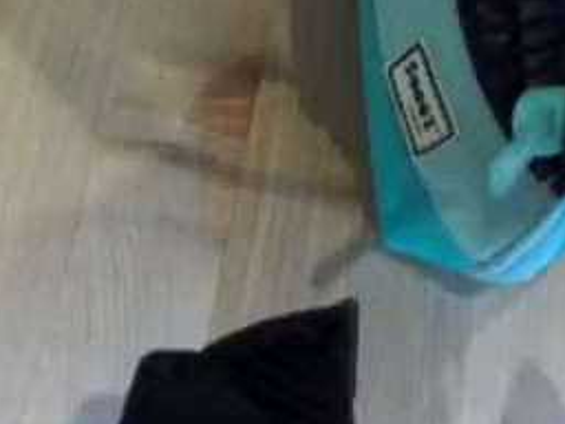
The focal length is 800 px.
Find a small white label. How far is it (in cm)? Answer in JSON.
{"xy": [427, 122], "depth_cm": 24.9}
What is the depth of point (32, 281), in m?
0.240
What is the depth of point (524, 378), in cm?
29.2
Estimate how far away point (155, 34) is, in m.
0.272
